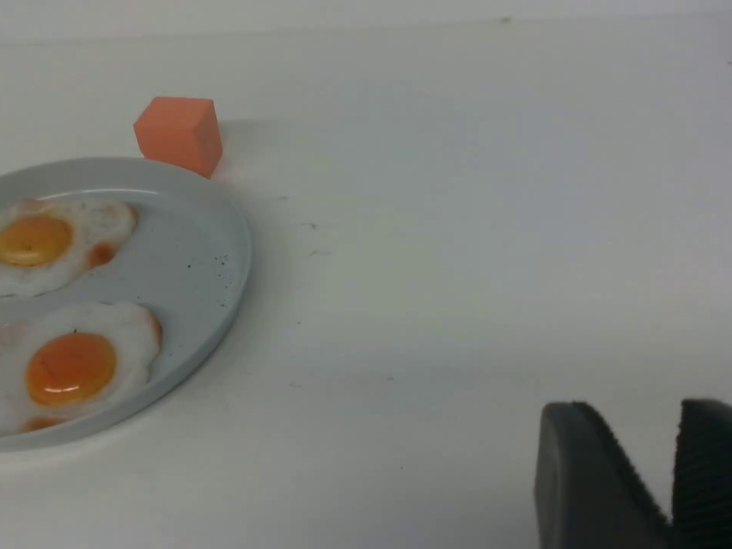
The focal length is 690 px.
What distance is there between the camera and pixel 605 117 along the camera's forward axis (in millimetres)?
429

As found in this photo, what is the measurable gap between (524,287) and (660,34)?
291mm

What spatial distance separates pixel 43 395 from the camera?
10.75 inches

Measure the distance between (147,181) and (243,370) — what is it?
0.463 ft

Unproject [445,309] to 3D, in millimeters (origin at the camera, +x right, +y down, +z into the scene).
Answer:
(36, 16, 315)

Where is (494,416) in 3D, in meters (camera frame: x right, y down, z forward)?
(0.051, 0.056, 0.272)

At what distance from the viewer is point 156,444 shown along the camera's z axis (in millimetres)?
268

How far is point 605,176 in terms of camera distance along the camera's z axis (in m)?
0.39

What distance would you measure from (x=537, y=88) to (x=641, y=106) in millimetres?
65

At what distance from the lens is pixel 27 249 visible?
0.33 m

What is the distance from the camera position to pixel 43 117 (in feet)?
1.49

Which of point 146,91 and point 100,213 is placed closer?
point 100,213

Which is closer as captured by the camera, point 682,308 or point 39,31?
point 682,308

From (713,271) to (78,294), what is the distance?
0.30 metres

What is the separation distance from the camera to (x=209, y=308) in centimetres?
31.7

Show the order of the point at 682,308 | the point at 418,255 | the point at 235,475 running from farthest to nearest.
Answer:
the point at 418,255
the point at 682,308
the point at 235,475

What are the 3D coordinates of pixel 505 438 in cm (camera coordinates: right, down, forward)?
(5.4, 6.3, 26.5)

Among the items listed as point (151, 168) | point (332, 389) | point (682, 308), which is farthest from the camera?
point (151, 168)

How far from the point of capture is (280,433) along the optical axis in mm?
270

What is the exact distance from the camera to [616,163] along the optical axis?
15.47 inches

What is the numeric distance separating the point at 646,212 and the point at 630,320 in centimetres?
8.0

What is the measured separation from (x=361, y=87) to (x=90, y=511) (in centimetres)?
31.9

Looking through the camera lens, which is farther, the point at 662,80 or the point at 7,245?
the point at 662,80
